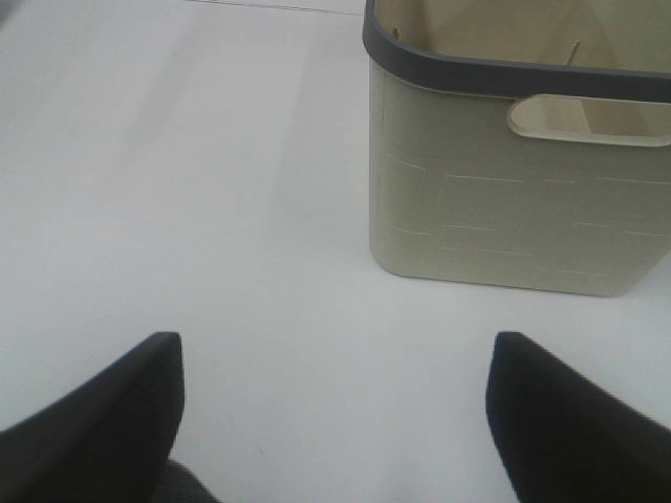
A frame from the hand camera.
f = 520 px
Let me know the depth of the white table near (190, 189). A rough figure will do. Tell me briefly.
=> The white table near (190, 189) appears at a camera distance of 19 in.
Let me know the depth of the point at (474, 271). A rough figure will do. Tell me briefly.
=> The point at (474, 271) appears at a camera distance of 15 in.
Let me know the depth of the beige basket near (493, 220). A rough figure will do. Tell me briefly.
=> The beige basket near (493, 220) appears at a camera distance of 13 in.
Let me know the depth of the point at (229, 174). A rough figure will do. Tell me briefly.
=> The point at (229, 174) appears at a camera distance of 19 in.
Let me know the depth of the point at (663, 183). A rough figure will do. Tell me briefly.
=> The point at (663, 183) appears at a camera distance of 12 in.
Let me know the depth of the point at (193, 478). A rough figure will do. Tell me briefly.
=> The point at (193, 478) appears at a camera distance of 13 in.
